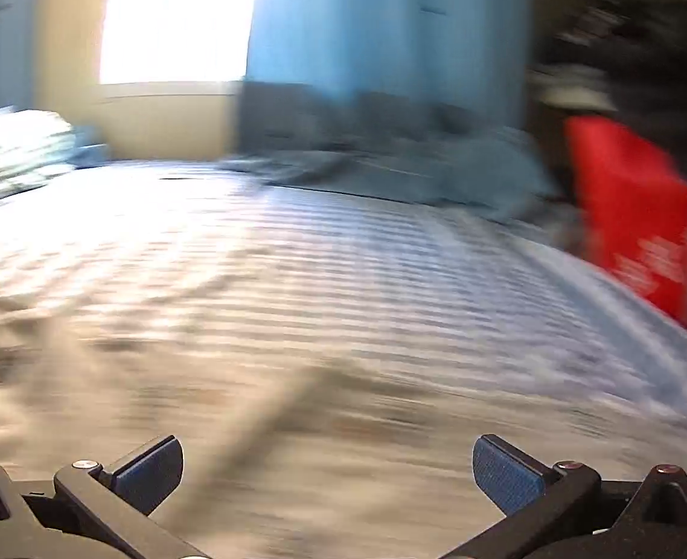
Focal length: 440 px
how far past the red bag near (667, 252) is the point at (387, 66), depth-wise 949 mm
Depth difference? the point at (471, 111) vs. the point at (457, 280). 831 mm
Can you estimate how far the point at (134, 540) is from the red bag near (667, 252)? 542 mm
